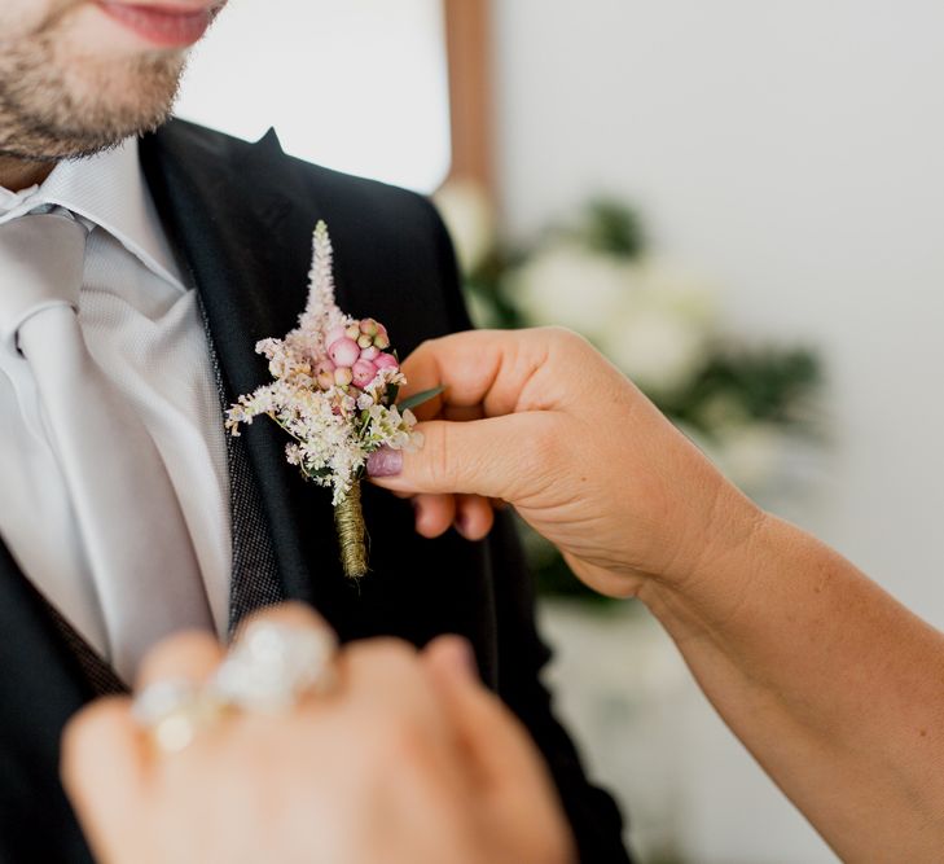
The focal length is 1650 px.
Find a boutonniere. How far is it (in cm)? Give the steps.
Position in the image: (333, 400)
Edges: (317, 224), (356, 577)
Apparent size = √((356 - 317)² + (577 - 224)²) = 355 px
True size ≈ 12.2 cm
Distance = focal length × true size / apparent size = 1650 × 12.2 / 355 = 56.7 cm
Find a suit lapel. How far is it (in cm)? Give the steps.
Position in the image: (242, 318)
Edges: (188, 127), (332, 617)
Apparent size = √((332 - 188)² + (617 - 127)²) = 511 px
True size ≈ 20.0 cm
Distance = focal length × true size / apparent size = 1650 × 20.0 / 511 = 64.6 cm
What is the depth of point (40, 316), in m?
0.561
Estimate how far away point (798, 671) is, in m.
0.625
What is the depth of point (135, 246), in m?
0.624
